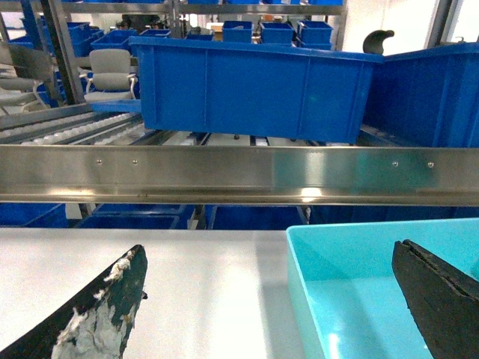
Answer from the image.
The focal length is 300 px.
In the plane perpendicular to the gripper's axis, the tool must move to align with the turquoise bin at pixel column 344, row 284 by one hundred thirty-nine millimetres to the right and two hundred seventy-nine millimetres down.
For the fingertips to be even with the turquoise bin at pixel column 344, row 284, the arm must advance two hundred thirty millimetres.
